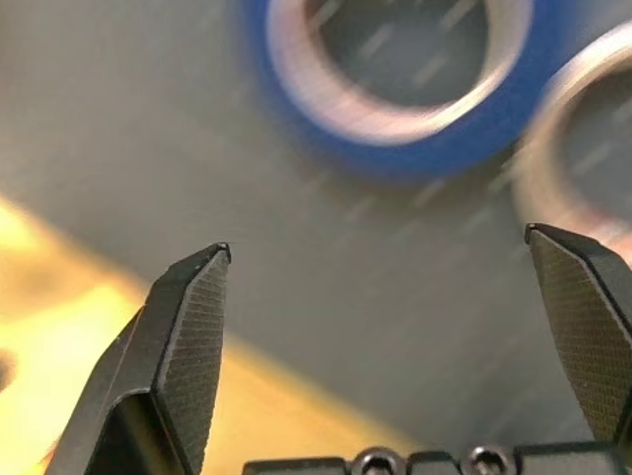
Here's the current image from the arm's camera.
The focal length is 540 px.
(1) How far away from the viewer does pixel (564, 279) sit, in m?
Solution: 0.108 m
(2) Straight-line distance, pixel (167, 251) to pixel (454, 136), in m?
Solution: 0.200 m
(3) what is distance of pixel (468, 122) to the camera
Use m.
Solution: 0.259 m
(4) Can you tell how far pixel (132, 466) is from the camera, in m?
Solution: 0.085 m
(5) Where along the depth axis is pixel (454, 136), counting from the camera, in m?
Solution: 0.264 m
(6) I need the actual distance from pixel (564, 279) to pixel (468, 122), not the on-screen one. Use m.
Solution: 0.166 m
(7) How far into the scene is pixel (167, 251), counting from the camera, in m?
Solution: 0.358 m
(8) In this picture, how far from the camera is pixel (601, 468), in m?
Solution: 0.064 m
